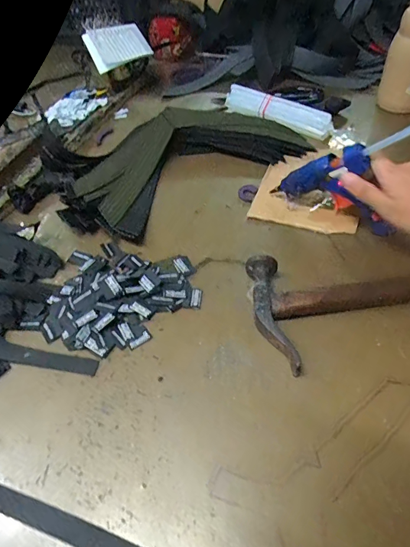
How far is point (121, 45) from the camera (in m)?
0.657
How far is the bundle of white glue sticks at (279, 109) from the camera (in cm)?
61.5
